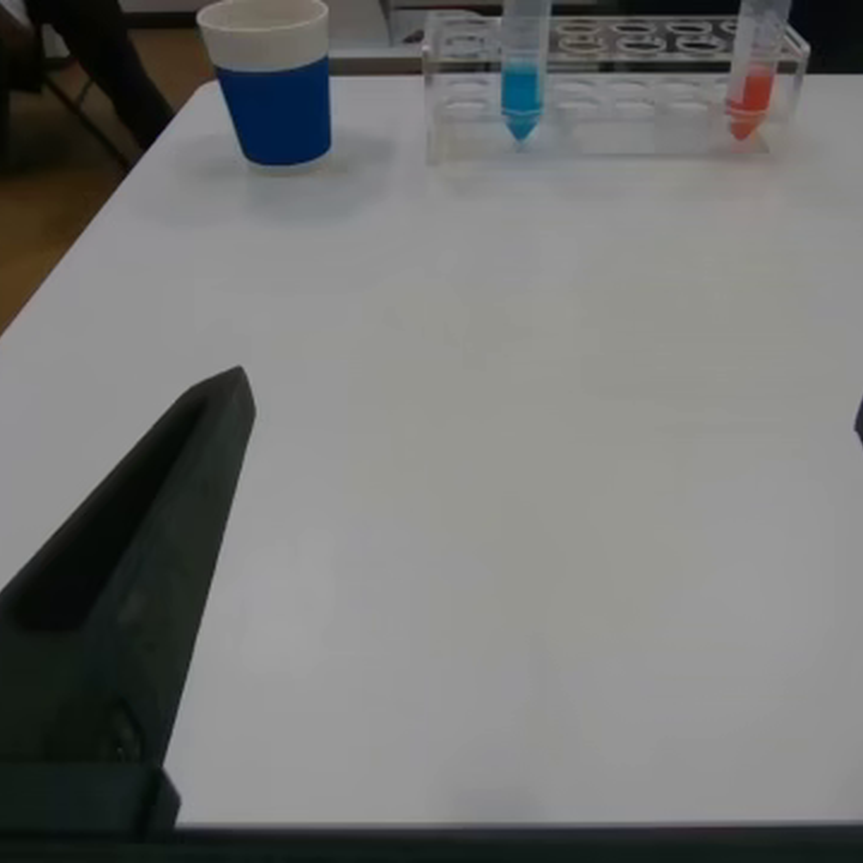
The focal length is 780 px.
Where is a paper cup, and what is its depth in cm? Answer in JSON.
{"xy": [264, 34], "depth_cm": 43.5}
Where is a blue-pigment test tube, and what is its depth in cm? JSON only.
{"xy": [530, 70], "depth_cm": 47.5}
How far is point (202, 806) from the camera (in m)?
0.220
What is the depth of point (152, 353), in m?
0.368
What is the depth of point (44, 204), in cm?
199.3
